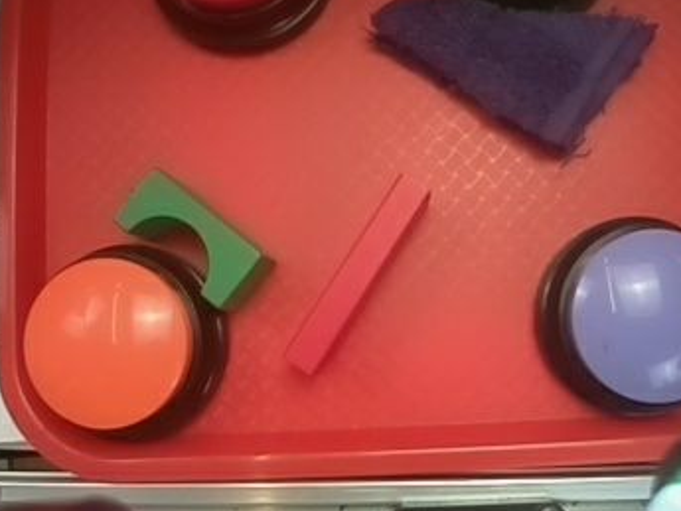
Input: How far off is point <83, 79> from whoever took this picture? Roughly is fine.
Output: 32cm
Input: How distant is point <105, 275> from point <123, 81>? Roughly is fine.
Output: 10cm
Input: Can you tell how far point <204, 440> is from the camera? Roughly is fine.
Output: 29cm
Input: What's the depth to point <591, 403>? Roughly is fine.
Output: 27cm
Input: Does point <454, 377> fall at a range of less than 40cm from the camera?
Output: Yes
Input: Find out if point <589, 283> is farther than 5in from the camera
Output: Yes
